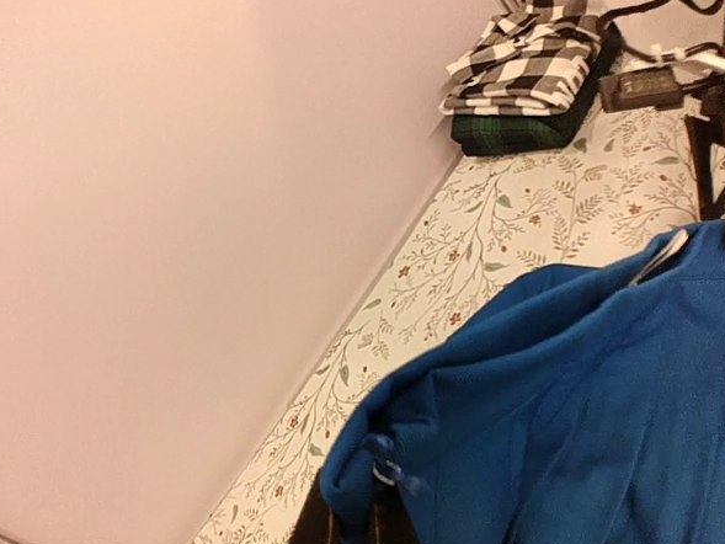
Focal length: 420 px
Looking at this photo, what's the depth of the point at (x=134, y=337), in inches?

The point at (x=134, y=337) sits about 17 in away.

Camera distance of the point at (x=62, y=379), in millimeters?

About 399 mm.

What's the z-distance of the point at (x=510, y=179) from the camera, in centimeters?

It's 49 cm away.

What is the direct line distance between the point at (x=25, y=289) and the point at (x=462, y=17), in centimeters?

I'd say 75 cm.

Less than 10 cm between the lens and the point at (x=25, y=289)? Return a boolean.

False

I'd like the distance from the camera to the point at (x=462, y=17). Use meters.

About 0.60 m from the camera.

